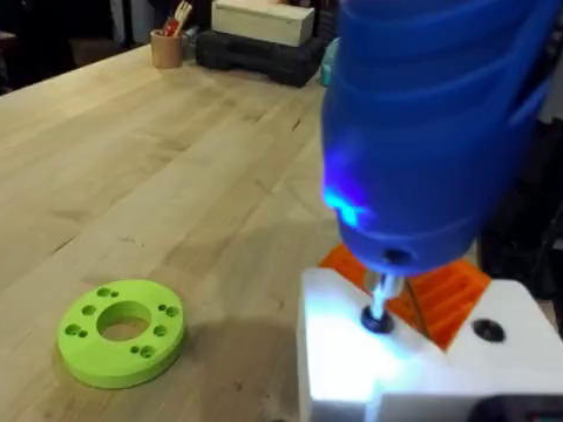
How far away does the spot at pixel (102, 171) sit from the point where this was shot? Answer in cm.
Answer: 51.1 cm
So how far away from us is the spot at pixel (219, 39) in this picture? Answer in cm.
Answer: 85.8 cm
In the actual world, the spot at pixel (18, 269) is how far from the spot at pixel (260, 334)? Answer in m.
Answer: 0.218 m
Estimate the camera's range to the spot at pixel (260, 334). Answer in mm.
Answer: 340 mm
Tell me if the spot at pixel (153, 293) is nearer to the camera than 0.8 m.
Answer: yes
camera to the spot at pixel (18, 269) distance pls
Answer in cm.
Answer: 36.9 cm
